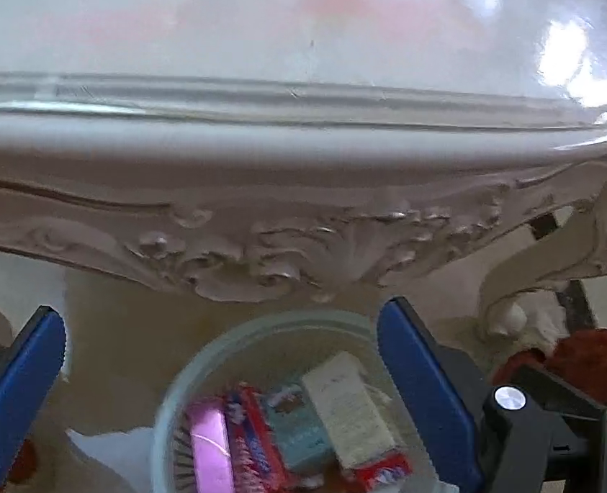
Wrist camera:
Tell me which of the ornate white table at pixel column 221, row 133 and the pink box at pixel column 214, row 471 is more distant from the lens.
the pink box
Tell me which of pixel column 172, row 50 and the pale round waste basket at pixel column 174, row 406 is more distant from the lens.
the pale round waste basket at pixel column 174, row 406
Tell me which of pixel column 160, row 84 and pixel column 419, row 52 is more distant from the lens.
pixel column 419, row 52
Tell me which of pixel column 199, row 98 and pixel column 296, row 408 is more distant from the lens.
pixel column 296, row 408
